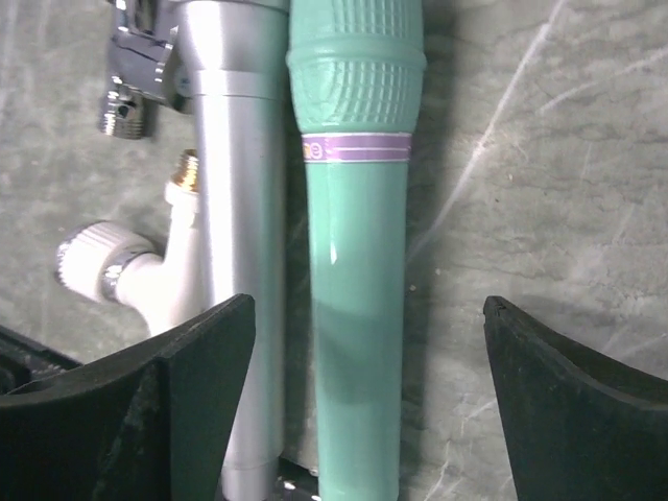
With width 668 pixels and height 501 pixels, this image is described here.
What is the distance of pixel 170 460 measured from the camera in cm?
9.7

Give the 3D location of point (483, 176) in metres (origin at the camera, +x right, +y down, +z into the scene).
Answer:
(0.053, -0.026, 0.156)

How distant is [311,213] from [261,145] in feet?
0.108

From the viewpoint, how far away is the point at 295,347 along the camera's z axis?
0.679 feet

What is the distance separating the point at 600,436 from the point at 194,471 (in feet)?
0.286

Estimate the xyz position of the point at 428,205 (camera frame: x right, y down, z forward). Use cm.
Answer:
(3.6, -1.7, 16.8)

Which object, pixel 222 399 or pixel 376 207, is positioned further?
pixel 376 207

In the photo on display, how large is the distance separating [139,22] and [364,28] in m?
0.131

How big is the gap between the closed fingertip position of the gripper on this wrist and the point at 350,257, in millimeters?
17

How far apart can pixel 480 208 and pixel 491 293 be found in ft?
0.103

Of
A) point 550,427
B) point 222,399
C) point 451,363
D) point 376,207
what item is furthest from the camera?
point 451,363

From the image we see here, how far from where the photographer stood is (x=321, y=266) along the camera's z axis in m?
0.157

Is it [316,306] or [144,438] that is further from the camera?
[316,306]

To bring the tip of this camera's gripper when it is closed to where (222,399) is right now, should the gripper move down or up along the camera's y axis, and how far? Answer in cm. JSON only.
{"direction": "down", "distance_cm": 2.2}

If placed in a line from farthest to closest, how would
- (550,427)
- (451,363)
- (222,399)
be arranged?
(451,363) → (222,399) → (550,427)

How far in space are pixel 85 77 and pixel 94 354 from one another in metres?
0.160

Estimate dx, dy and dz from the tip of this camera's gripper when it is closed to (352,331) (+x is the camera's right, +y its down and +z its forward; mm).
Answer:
(-5, 10, 7)

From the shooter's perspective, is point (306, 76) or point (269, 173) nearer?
point (306, 76)

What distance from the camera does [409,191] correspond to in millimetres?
171

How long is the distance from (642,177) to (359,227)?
90mm

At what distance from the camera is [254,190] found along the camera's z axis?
173 millimetres

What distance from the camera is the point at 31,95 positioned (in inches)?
11.33

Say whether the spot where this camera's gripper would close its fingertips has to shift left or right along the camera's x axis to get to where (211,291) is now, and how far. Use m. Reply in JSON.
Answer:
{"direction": "left", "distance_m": 0.059}

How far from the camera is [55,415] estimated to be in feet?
0.216

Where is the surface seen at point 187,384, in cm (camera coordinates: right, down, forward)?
(-3.2, 3.0, 10.4)

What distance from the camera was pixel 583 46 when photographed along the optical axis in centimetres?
13.4

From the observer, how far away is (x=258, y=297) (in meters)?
0.182
